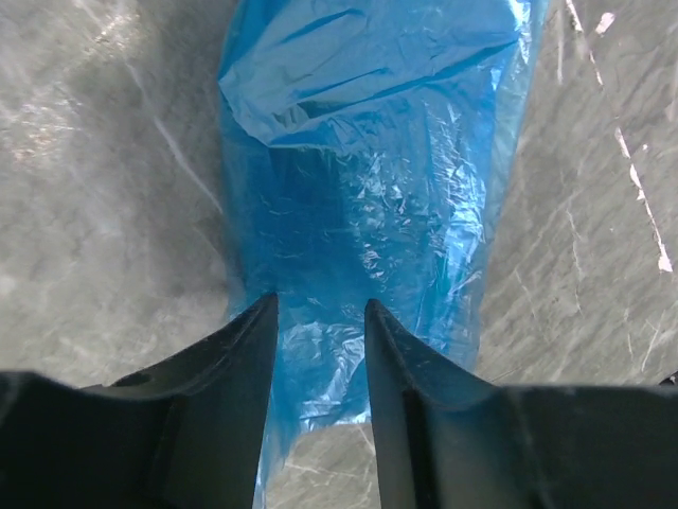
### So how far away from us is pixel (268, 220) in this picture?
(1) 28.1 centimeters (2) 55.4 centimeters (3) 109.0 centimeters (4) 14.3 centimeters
4

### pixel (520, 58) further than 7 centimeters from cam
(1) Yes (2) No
1

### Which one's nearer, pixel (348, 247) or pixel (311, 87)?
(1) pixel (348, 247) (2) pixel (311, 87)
2

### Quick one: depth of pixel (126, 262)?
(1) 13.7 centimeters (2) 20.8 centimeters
1

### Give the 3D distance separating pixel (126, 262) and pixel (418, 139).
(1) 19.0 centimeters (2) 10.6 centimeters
2

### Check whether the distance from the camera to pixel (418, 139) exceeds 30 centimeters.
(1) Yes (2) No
2

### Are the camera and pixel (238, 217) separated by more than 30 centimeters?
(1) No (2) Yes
1

